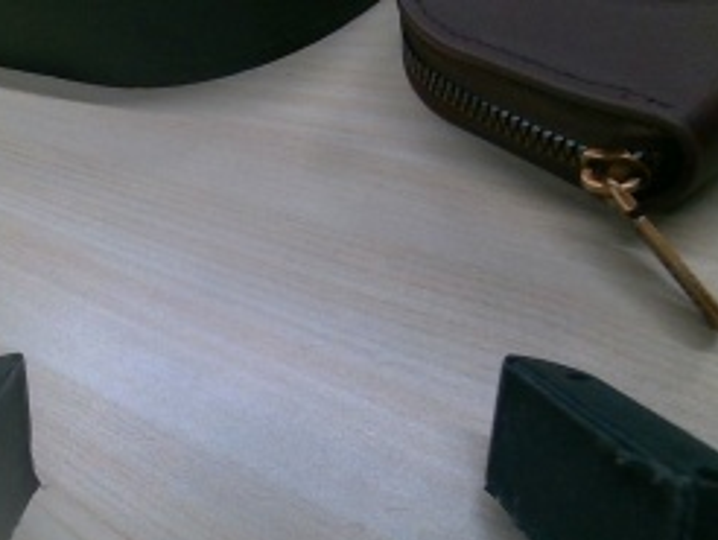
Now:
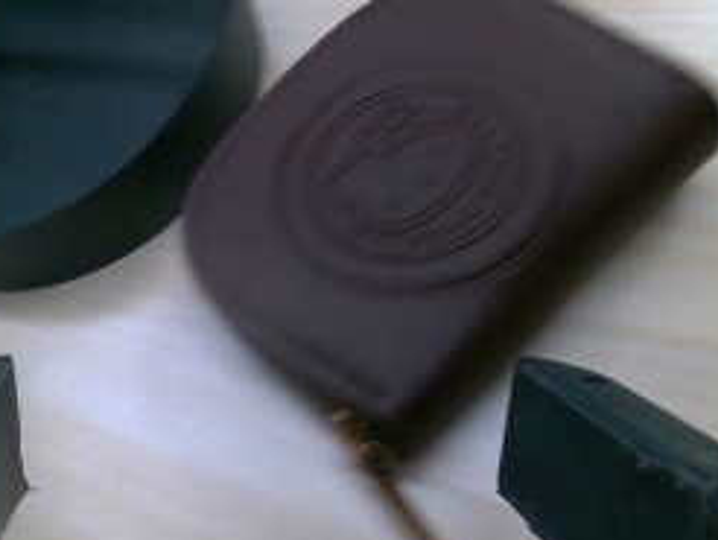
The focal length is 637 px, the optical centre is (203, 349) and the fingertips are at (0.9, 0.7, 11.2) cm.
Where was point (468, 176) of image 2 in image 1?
out of view
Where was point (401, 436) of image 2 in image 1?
[689, 159]
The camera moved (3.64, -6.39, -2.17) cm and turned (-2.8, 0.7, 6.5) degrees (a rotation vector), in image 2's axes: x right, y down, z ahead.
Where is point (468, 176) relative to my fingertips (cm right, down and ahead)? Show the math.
Same point in image 1: out of view, so can't triangulate
Depth by eye ≈ 13.5 cm
Right of the camera = (x - centre x) · depth / focal length = (468 - 203) · 13.5 / 637 = 5.6 cm
Down from the camera = (y - centre y) · depth / focal length = (176 - 349) · 13.5 / 637 = -3.7 cm
From the fingertips = (right, down, depth) - fingertips = (5.6, -3.7, 13.5) - (0.9, 0.7, 11.2) = (4.7, -4.4, 2.3) cm
Between the fingers? no
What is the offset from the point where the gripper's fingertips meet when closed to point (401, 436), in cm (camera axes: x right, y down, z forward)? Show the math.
Same point in image 1: (689, 159)
Lens distortion: small
Corrected for the turn = (689, 159) rotated by (2.8, -0.7, -6.5) degrees = (659, 72)
Disparity in y = 72 - 436 = -364 px
Pixels from centre = 72 - 349 = -277 px
Depth = (focal length · move down - pixels from centre · move ahead) / disparity = (637 · (-6.39) - (-277) · (-2.17)) / (-364) = (-4070.43 - 601.09) / (-364) = -4671.52 / (-364) = 12.8 cm
Right of the camera = (x - centre x) · depth / focal length = (401 - 203) · 12.8 / 637 = 4.0 cm
Down from the camera = (y - centre y) · depth / focal length = (436 - 349) · 12.8 / 637 = 1.7 cm
From the fingertips = (right, down, depth) - fingertips = (4.0, 1.7, 12.8) - (0.9, 0.7, 11.2) = (3.1, 1.0, 1.6) cm
Between the fingers? maybe
